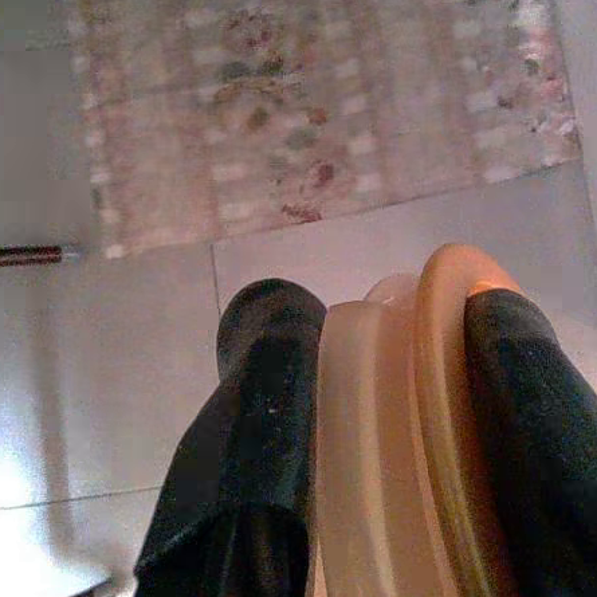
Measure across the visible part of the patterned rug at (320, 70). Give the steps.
Physical span ≈ 60.2 cm
Edges: (84, 113), (553, 28)
Apparent span = √((553 − 84)² + (113 − 28)²) = 477 px
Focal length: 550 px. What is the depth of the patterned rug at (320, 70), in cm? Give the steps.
Distance = focal length × physical span / apparent span = 550 × 60.2 / 477 = 69.4 cm
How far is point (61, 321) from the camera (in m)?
0.672
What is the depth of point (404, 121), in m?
0.681
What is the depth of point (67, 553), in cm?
65.8
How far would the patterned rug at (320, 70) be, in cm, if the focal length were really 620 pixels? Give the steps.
Distance = focal length × physical span / apparent span = 620 × 60.2 / 477 = 78.2 cm
